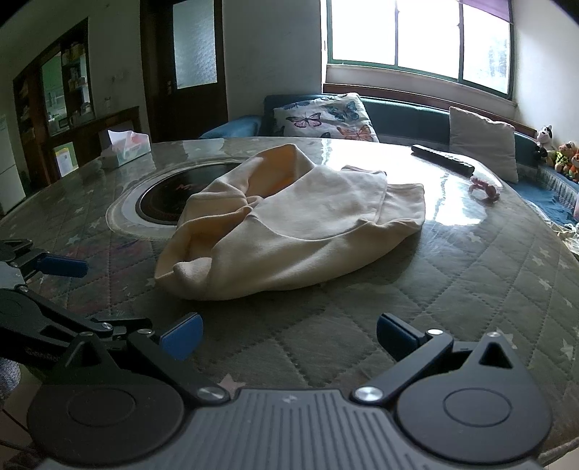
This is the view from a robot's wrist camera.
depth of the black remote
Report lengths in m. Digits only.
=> 0.506
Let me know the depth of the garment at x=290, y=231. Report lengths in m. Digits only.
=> 0.230
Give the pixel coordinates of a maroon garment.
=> Not in the image.
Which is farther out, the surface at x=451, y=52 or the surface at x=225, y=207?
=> surface at x=451, y=52
